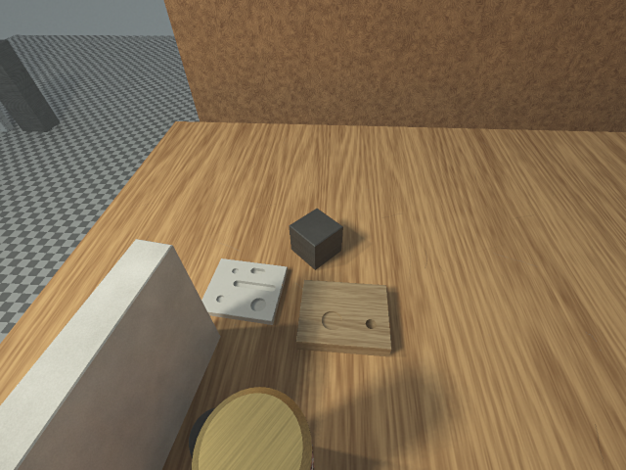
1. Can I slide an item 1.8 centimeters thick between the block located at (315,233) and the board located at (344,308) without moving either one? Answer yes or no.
Yes
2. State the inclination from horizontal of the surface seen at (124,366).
90 degrees
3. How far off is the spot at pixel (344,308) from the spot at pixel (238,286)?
12.3 centimeters
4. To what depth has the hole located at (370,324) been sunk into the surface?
0.8 centimeters
